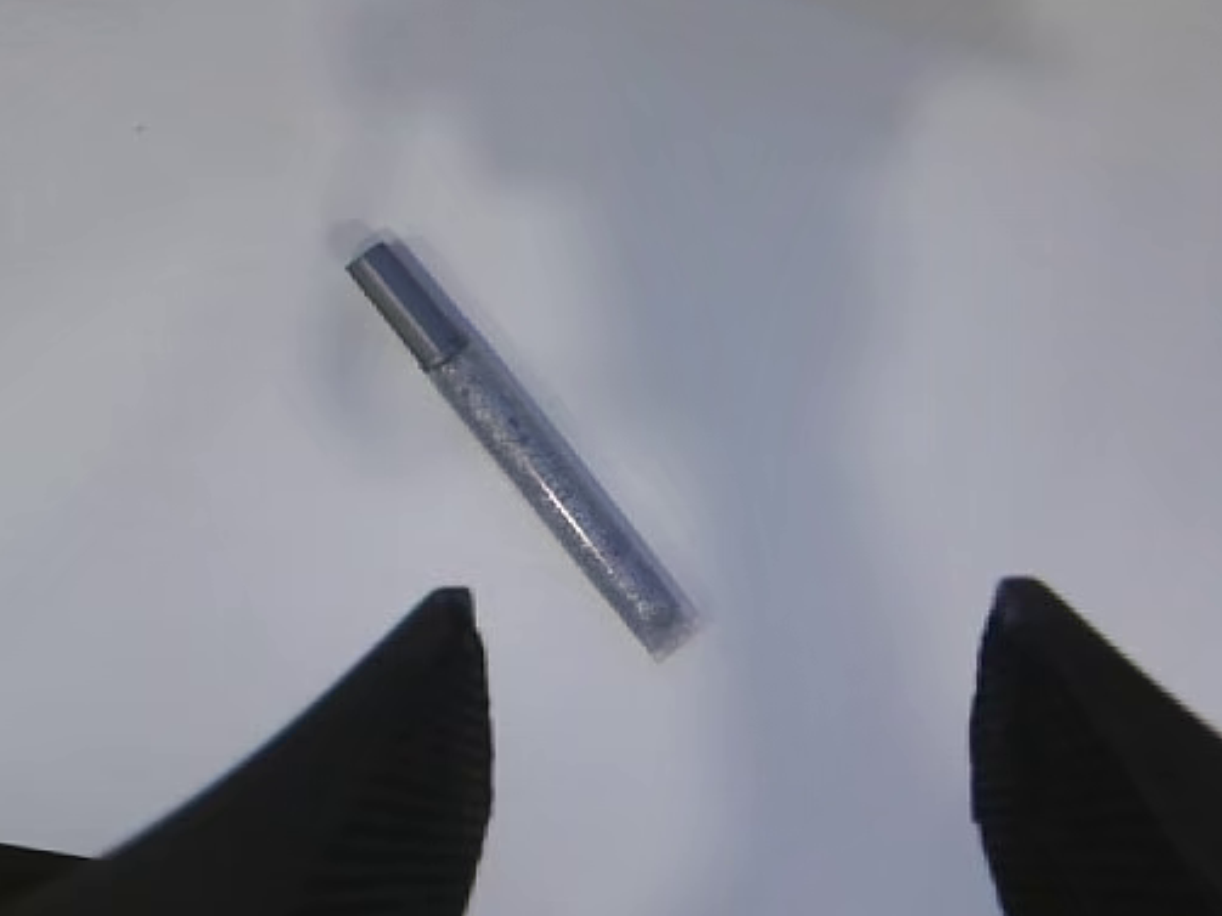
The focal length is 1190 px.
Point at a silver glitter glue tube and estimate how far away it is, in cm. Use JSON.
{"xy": [467, 370], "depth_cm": 29.8}
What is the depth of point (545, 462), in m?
0.304
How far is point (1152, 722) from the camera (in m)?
0.089
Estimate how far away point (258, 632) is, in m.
0.309
